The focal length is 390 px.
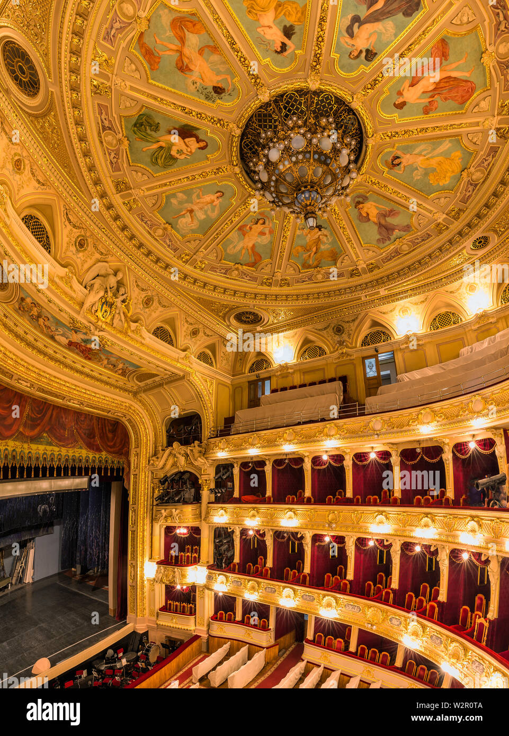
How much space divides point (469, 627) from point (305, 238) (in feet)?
45.5

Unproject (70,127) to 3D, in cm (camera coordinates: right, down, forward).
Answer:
(-497, -647, 1041)

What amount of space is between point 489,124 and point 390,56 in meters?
3.45

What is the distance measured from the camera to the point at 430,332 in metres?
16.3

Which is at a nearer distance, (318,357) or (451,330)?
(451,330)

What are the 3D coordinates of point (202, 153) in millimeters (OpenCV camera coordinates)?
(-1689, -6901, 12445)

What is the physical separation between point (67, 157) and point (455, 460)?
15.1 metres

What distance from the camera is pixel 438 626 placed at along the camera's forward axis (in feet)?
33.7

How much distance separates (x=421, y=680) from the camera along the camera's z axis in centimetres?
1119

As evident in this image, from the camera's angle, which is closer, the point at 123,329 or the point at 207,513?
the point at 123,329

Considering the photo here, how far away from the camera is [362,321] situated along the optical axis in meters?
18.2

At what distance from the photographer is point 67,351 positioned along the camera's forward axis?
1541 cm

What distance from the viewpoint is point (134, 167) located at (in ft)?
40.1

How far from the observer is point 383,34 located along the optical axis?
9680mm

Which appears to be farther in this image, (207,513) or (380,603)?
(207,513)

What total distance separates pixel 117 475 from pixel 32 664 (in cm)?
906

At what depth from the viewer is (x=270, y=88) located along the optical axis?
1092 cm

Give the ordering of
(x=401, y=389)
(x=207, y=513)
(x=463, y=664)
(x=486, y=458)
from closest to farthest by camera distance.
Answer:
(x=463, y=664) → (x=486, y=458) → (x=401, y=389) → (x=207, y=513)

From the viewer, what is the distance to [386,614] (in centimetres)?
1202

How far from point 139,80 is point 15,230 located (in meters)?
5.16

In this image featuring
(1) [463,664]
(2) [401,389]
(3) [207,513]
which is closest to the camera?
(1) [463,664]

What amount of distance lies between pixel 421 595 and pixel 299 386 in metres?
9.84

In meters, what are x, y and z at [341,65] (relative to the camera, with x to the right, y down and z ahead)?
(2.35, -8.13, 10.39)
